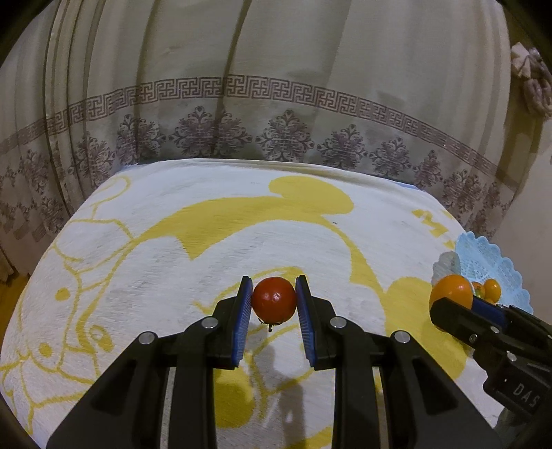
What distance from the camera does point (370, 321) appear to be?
0.193 metres

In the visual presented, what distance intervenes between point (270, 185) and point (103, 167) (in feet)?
1.188

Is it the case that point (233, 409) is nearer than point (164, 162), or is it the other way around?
point (233, 409)

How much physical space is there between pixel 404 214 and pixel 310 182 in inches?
7.78

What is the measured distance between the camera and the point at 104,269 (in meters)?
0.183

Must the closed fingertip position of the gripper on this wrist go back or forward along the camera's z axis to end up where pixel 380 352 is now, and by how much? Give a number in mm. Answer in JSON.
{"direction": "back", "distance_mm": 67}

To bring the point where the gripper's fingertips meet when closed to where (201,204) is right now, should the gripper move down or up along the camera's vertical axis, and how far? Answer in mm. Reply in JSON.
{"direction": "up", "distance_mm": 69}

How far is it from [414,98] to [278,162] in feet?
1.342

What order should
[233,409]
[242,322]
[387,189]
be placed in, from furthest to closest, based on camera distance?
[387,189] → [233,409] → [242,322]

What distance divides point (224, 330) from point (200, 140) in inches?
18.55

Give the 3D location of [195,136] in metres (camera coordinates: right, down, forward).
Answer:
(-0.182, -0.214, 0.439)

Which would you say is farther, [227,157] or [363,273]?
[227,157]

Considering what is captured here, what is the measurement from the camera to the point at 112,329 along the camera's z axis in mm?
138

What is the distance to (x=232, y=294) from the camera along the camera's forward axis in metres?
0.200

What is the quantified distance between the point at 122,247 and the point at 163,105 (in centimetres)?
34.0

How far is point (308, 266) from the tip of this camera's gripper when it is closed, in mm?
122

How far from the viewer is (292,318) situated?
0.191m

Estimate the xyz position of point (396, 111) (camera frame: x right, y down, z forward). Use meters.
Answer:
(0.314, -0.298, 0.415)

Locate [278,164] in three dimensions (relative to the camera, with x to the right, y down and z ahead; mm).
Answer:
(9, -131, 427)

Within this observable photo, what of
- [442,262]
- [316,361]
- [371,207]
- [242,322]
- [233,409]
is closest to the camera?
[316,361]

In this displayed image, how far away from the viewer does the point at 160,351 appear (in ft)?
0.215

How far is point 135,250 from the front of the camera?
21.2 cm

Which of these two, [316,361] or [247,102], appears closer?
[316,361]

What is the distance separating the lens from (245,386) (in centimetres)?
13.4

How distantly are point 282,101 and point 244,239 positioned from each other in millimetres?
328

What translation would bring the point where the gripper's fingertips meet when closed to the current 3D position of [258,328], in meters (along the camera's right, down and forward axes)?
(-0.014, 0.056, 0.048)

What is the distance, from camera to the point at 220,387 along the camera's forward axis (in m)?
0.130
